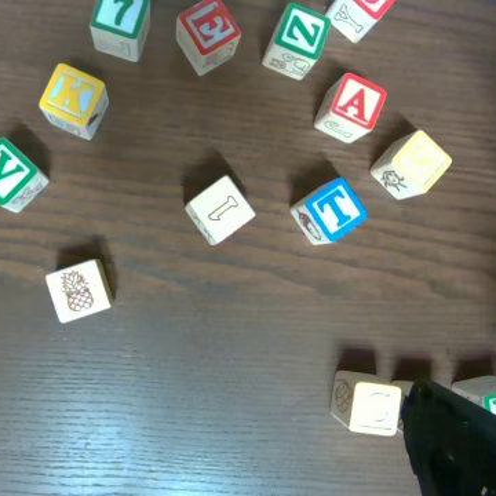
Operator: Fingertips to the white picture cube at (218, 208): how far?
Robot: about 183 mm
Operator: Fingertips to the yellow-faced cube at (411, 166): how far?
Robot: about 250 mm
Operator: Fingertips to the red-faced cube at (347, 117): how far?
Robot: about 238 mm
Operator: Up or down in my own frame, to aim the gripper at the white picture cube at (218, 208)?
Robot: down
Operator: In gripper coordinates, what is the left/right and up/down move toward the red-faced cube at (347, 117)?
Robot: 102 mm to the right; 23 mm up
